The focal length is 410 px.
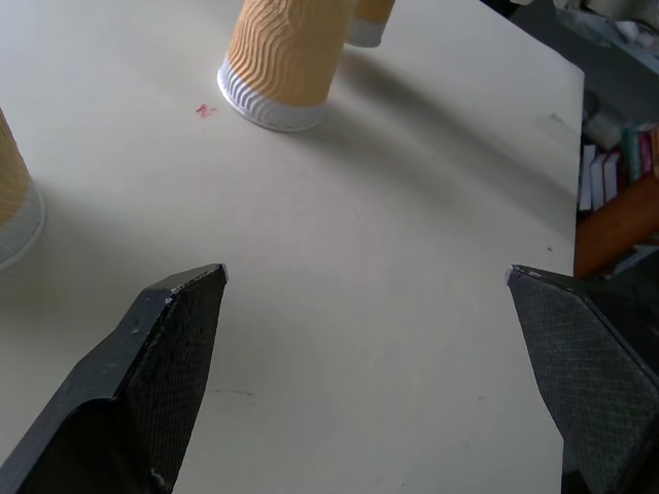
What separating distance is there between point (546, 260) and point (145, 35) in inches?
12.53

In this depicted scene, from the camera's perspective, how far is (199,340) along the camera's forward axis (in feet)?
0.27

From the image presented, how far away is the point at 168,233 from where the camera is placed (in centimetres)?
19.1

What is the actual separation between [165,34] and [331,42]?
12.5 cm

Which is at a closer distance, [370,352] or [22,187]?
[22,187]

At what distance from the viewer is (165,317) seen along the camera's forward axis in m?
0.07

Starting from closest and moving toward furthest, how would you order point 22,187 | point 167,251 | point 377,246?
1. point 22,187
2. point 167,251
3. point 377,246

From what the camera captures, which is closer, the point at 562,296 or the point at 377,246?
the point at 562,296

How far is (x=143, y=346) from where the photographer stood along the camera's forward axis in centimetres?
6.3

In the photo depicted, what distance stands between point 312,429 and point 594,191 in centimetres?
137.9

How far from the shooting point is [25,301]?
153 mm

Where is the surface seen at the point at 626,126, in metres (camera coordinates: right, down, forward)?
(0.885, -0.371, 1.193)

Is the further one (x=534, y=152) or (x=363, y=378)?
(x=534, y=152)

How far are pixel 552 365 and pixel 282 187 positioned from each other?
0.18m

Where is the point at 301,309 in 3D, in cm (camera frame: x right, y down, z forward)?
(-1.4, 2.9, 19.5)

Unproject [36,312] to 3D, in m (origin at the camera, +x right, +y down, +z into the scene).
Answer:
(-0.111, 0.024, 0.152)

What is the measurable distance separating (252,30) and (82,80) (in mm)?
99

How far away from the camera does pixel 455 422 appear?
0.628 feet

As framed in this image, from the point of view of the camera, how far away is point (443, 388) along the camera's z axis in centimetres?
19.9

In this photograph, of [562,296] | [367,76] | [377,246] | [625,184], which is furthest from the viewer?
[625,184]

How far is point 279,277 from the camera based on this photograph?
0.656 feet

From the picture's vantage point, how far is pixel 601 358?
67 millimetres

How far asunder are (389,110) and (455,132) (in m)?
0.07
